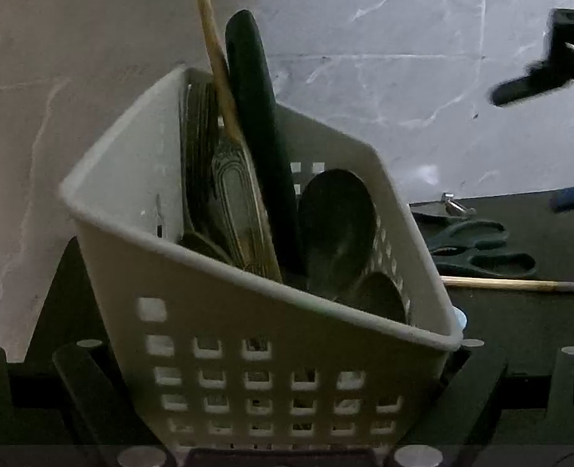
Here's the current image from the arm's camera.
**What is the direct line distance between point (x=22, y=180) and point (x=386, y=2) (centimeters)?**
33.3 centimeters

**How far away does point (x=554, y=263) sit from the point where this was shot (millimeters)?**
339 millimeters

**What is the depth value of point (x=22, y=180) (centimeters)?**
35.3 centimeters

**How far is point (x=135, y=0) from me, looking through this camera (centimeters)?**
30.0 centimeters

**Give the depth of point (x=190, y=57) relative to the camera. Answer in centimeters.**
33.0 centimeters

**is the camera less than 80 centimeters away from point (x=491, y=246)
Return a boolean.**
true

